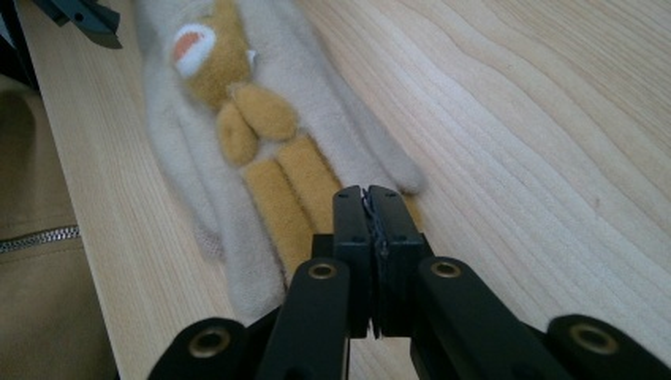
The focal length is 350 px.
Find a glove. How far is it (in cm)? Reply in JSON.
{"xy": [239, 119], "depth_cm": 14.7}
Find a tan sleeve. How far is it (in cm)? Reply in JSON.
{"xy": [38, 262], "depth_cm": 19.7}
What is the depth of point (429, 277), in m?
0.067
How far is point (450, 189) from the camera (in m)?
0.158
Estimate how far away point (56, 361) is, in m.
0.183
